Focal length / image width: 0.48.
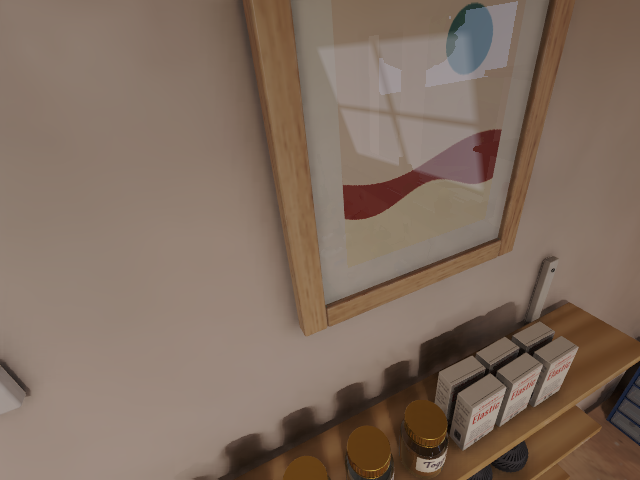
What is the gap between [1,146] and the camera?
0.208m

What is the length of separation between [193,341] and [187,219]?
0.452ft

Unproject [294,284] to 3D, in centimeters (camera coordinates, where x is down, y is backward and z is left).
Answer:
(4.7, -34.3, 2.7)

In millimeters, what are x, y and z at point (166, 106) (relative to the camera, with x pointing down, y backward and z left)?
(-98, -237, 113)

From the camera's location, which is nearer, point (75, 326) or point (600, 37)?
point (75, 326)

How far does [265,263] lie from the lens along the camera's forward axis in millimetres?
332

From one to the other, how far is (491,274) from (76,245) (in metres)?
0.544

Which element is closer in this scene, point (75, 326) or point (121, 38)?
point (121, 38)

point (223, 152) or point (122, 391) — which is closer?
point (223, 152)

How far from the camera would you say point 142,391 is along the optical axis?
33.7cm

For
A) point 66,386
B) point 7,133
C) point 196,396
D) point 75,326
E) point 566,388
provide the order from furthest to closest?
1. point 566,388
2. point 196,396
3. point 66,386
4. point 75,326
5. point 7,133

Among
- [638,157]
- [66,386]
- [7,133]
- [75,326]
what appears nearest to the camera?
[7,133]

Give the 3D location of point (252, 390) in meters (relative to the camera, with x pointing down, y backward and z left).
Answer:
(0.190, -0.407, 0.085)

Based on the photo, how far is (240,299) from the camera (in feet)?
1.111

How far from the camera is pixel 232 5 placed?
0.227 metres

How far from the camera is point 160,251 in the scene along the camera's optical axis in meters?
0.281

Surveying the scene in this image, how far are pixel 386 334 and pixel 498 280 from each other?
0.224 m

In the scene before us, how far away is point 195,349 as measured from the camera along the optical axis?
1.123ft

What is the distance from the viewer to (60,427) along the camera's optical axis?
0.315 m

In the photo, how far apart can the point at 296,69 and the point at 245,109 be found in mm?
51

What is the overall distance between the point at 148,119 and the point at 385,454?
1.353ft

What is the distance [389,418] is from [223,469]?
0.821 feet

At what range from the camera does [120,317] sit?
0.292 metres
